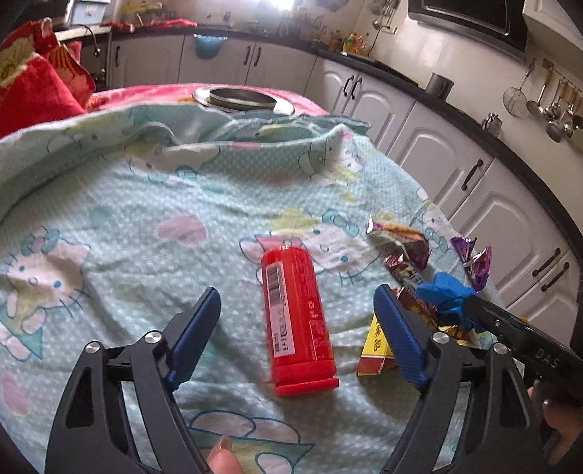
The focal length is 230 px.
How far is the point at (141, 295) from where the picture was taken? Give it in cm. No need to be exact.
Along the camera's viewing axis, the point at (141, 295) is 11 cm out.
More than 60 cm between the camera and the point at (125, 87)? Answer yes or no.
Yes.
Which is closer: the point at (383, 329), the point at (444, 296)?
For the point at (383, 329) versus the point at (444, 296), closer to the camera is the point at (383, 329).
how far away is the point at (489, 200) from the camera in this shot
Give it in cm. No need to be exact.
From the viewpoint of this photo, the point at (489, 200) is 54 cm away.
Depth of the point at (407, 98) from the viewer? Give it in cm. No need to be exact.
From the lens, the point at (407, 98) is about 74 cm away.
